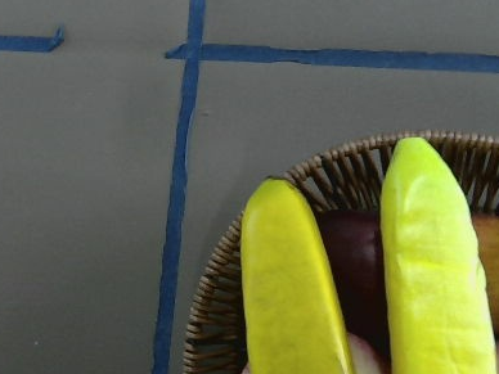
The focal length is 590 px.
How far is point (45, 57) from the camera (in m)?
0.379
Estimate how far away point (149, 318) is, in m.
0.345
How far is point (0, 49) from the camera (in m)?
0.386
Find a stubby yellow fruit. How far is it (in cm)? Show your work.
Position in the image: (444, 356)
Edges: (386, 292), (485, 284)
Size in pixels = √((485 - 386)² + (292 - 284)²) = 99 px
Real size ≈ 3.6 cm
Distance from the camera = focal length · real size / size in pixels = 590 · 3.6 / 99 = 21.5 cm
